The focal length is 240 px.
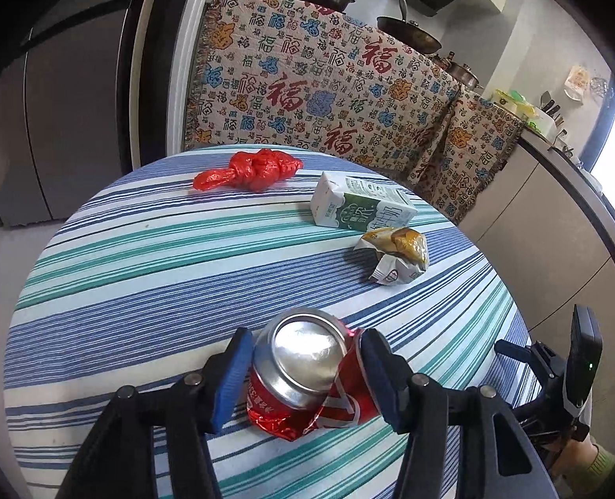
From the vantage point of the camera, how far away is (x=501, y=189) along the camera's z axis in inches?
26.35

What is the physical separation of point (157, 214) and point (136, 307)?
0.330 feet

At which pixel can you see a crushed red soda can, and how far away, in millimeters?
[306,385], 97 millimeters

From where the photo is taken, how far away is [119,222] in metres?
0.175

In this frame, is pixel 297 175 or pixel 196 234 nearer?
pixel 196 234

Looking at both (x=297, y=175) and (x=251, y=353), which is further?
(x=297, y=175)

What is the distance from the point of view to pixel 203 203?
0.747ft

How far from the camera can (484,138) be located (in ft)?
2.208

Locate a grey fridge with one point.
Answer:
(66,106)

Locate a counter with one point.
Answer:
[554,200]

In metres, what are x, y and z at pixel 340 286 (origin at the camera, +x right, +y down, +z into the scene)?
(0.030, 0.032, 0.210)

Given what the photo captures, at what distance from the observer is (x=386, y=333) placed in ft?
0.621

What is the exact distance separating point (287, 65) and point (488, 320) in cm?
78.4

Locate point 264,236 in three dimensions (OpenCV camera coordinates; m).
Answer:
(-0.040, -0.012, 0.222)

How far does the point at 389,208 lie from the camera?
0.835 feet

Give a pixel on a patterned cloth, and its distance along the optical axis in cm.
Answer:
(330, 87), 65.2 cm

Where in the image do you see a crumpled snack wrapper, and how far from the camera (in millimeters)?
(397, 255), 211 millimeters

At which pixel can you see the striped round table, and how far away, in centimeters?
(153, 279), 15.4 centimeters

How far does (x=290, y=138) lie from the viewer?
0.774 m

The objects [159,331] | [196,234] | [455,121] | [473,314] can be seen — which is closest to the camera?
[159,331]

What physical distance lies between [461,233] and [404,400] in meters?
0.444

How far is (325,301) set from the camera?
0.635 ft

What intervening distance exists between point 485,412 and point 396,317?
0.163 m
